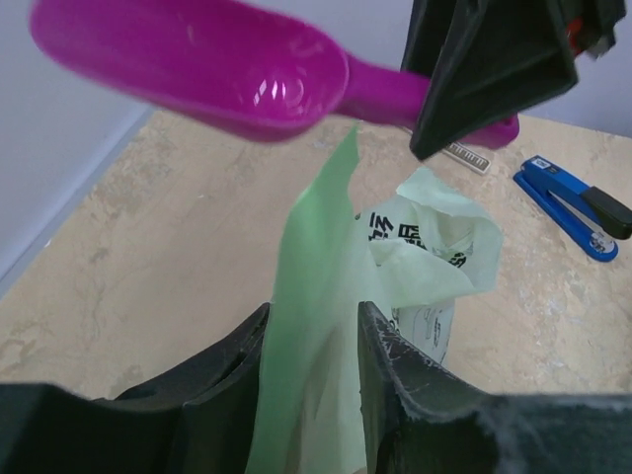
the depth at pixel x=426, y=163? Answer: The depth is 564 mm.
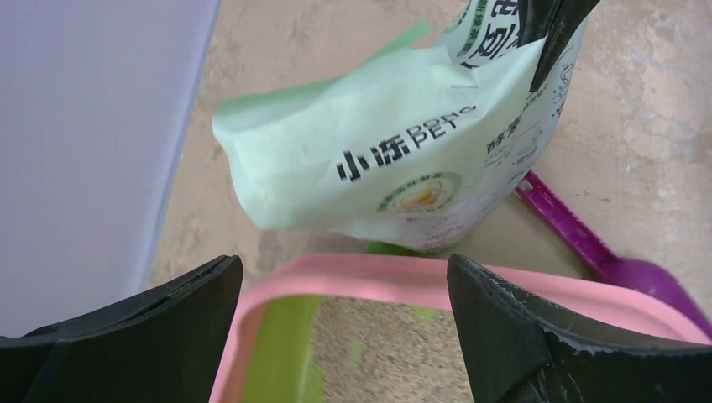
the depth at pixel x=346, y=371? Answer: The depth is 372 mm.
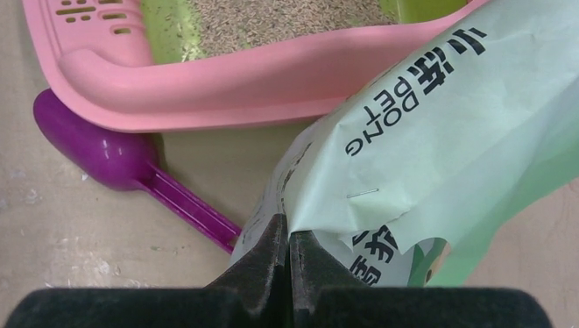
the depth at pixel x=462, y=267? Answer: The depth is 153 mm.
